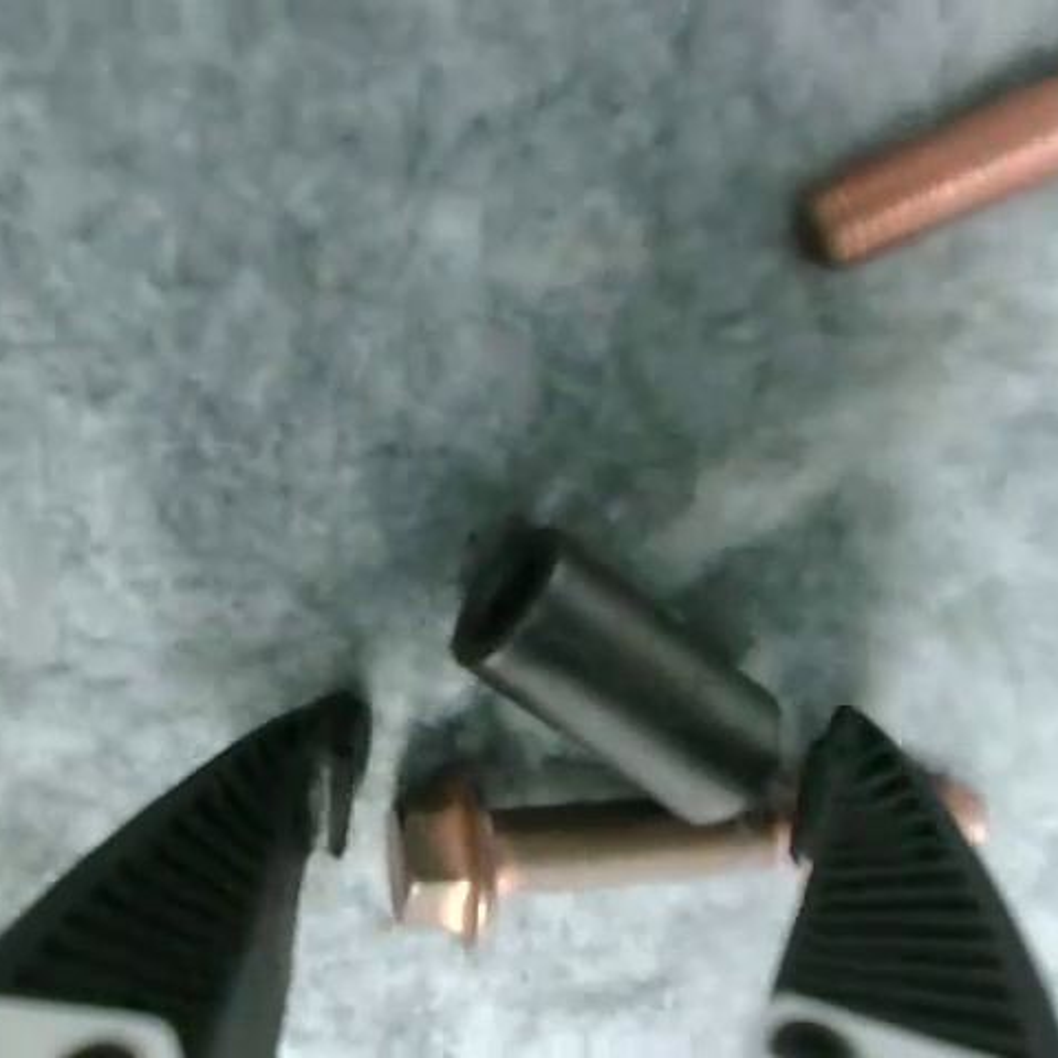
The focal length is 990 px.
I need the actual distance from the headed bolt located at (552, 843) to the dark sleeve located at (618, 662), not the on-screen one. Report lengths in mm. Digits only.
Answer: 25
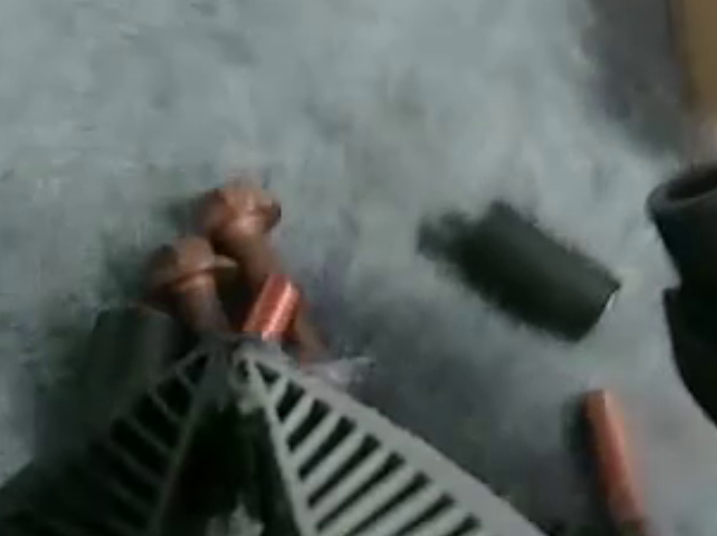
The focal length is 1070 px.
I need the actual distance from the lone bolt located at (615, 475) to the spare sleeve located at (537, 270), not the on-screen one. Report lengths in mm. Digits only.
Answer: 44
